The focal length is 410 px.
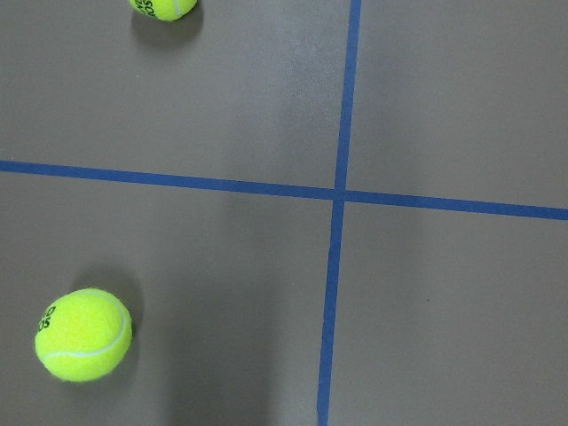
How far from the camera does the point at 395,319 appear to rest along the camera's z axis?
13.79 inches

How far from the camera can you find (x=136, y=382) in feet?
1.15

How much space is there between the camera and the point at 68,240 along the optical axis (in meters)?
0.37

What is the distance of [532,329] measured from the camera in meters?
0.34

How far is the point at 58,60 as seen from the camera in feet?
1.29

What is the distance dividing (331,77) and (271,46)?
65mm

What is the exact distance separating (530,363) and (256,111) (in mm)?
321

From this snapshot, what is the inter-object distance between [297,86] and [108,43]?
18.8 cm

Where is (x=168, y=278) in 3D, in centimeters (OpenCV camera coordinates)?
(-10.2, 5.9, 36.2)

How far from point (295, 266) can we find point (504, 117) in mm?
232

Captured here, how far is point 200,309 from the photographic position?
357 mm

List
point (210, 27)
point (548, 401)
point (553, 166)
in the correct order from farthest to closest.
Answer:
point (210, 27) > point (553, 166) > point (548, 401)

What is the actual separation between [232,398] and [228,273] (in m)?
0.10

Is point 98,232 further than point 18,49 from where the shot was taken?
No

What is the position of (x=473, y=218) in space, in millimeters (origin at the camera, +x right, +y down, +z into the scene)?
(166, 6, 359)

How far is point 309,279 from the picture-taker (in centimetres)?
35.7

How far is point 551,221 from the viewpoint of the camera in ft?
1.17

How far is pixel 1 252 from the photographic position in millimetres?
370

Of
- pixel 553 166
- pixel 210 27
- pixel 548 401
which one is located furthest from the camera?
pixel 210 27

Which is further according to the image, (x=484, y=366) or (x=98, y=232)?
(x=98, y=232)

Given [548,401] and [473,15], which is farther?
[473,15]

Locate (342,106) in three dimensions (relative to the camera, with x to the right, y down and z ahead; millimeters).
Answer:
(53, -96, 376)

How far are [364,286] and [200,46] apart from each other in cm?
26.9
